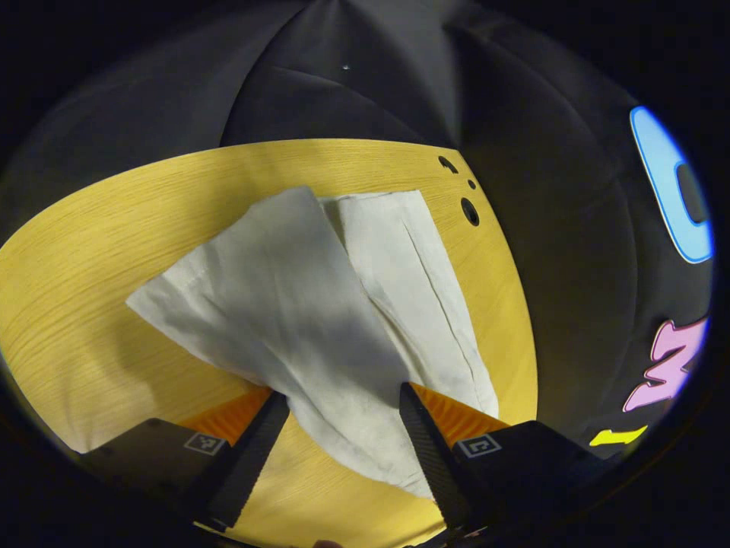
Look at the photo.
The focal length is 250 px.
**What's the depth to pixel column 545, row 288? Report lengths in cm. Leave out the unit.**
39.1

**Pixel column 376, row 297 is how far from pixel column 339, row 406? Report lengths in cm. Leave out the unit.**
9.7

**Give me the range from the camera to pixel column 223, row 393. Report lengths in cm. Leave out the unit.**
10.6

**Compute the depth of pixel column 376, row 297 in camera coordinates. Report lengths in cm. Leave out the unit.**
18.9

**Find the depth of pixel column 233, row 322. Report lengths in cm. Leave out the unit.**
11.8

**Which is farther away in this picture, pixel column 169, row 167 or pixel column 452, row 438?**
pixel column 169, row 167

